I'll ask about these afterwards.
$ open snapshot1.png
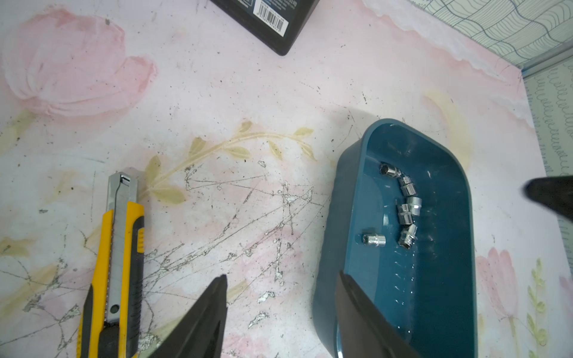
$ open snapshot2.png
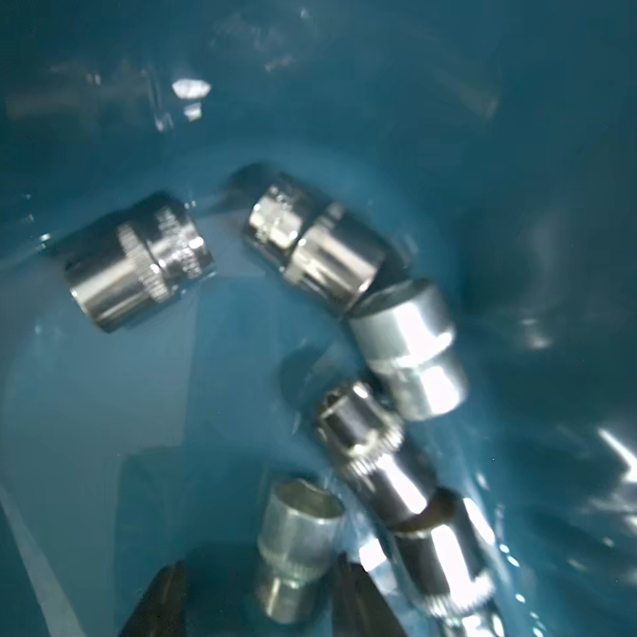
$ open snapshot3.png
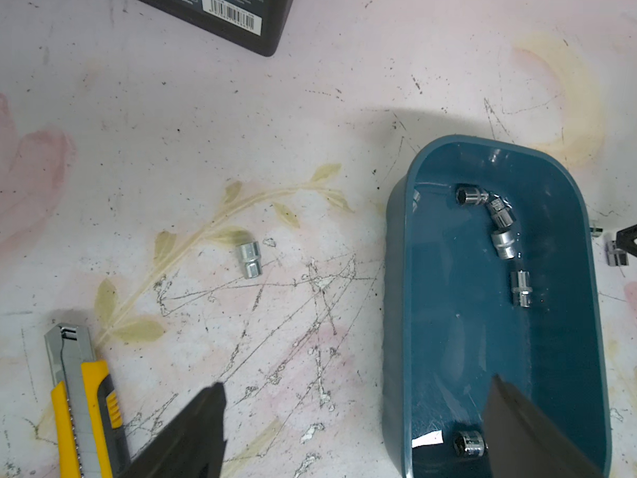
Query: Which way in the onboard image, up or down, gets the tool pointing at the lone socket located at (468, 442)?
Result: down
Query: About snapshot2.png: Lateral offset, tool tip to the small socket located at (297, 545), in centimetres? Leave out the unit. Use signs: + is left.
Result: -0.7
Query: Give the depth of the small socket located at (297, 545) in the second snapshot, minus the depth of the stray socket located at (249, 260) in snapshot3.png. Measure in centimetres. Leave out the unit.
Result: -15.8
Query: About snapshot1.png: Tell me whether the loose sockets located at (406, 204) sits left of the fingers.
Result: no
